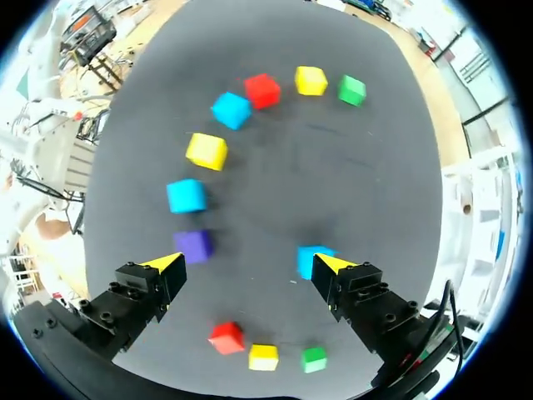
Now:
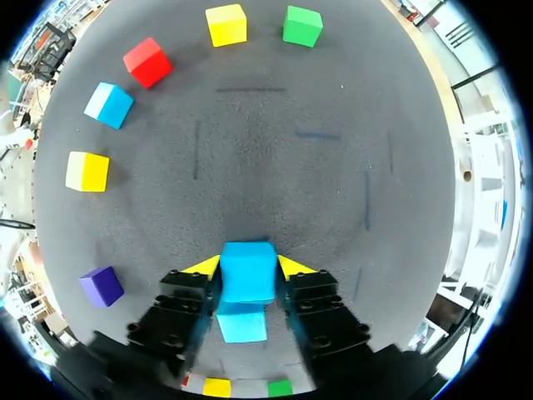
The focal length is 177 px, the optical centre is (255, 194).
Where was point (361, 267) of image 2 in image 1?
[376, 242]
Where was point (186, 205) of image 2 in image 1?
[286, 189]
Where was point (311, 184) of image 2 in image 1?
[353, 188]
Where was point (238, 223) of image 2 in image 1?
[315, 204]
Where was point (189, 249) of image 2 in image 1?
[284, 217]
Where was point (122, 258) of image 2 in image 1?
[224, 224]
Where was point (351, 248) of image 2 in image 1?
[370, 228]
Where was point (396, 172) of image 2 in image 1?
[397, 188]
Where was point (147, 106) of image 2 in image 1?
[259, 122]
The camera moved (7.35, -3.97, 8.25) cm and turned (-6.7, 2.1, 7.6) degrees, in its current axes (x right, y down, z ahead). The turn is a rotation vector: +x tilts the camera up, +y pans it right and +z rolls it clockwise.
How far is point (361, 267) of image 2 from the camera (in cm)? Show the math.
Match in image 1: (376, 242)
Lens distortion: too large to triangulate
Depth by eye ≈ 11.8 cm
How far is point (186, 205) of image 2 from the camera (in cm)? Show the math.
Match in image 1: (286, 189)
Lens distortion: small
Without the rotation = (286, 189) rotated by (6.7, -2.1, -7.6) degrees = (277, 165)
Disparity in x = 277 - 186 = 91 px
Pixels from centre = 277 - 255 = 22 px
Depth = (focal length × move right - pixels from centre × move ahead) / disparity = (177 × 7.35 - 22 × 8.25) / 91 = (1300.95 - 181.5) / 91 = 1119.45 / 91 = 12.3 cm
